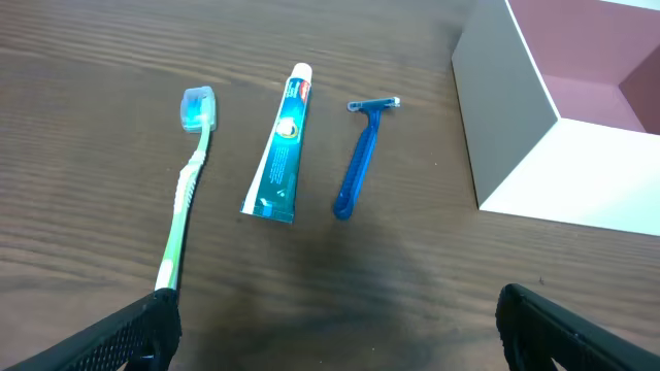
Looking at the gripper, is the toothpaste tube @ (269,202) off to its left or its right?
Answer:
Left.
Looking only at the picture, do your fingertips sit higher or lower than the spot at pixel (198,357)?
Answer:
Higher.
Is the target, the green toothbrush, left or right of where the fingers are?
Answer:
Left.
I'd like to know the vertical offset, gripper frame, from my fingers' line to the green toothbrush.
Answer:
1.7 centimetres up.
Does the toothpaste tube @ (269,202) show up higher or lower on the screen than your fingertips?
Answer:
Higher.
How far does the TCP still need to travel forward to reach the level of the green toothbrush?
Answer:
18.8 centimetres.
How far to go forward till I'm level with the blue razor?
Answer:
21.6 centimetres.
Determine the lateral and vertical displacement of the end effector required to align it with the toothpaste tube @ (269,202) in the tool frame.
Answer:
4.0 centimetres left, 3.4 centimetres down.
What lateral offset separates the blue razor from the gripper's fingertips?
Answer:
3.2 centimetres right.
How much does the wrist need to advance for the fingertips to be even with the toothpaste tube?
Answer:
12.1 centimetres.
